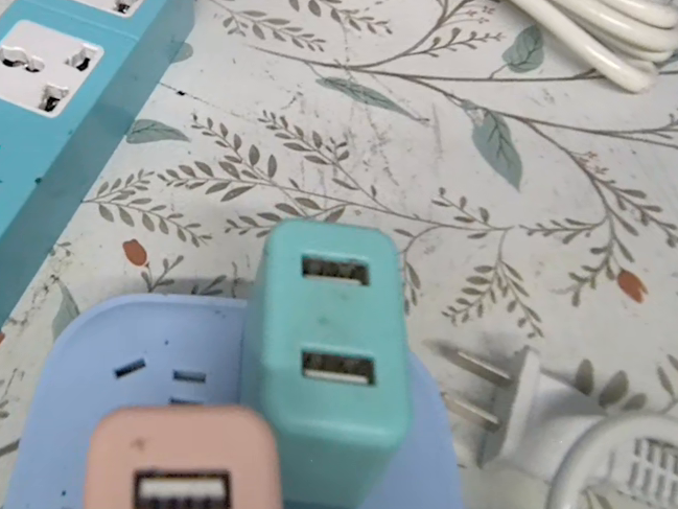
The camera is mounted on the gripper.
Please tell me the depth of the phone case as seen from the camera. not in this picture
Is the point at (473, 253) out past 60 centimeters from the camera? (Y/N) N
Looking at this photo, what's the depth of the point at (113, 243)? 21.5 centimeters
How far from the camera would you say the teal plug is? 12.6 centimeters
